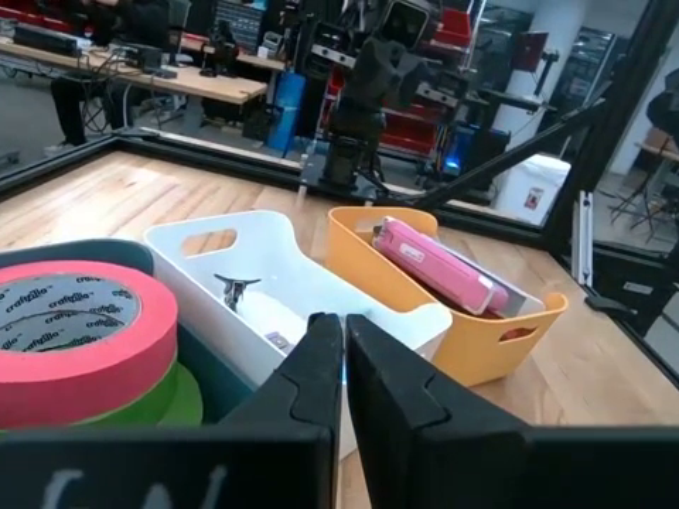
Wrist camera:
In terms of depth, which comes first from the camera: pixel (525, 92) or pixel (391, 392)?
(1) pixel (525, 92)
(2) pixel (391, 392)

(2)

For this image, determine the depth of pixel (525, 222).
(1) 40.0 cm
(2) 83.1 cm
(3) 172.6 cm

(2)

Tell me the distance from the camera to pixel (357, 348).
(1) 1.3 cm
(2) 4.7 cm
(3) 9.1 cm
(4) 2.5 cm

(3)

How far back from the lens is pixel (378, 422)?
(1) 1.1 cm
(2) 2.2 cm
(3) 4.1 cm
(4) 7.9 cm

(4)

Camera distance of pixel (279, 267)?
(1) 75.6 cm
(2) 41.8 cm
(3) 136.8 cm

(2)

Is the camera more than 800 cm away from pixel (507, 71)?
(1) No
(2) Yes

(1)

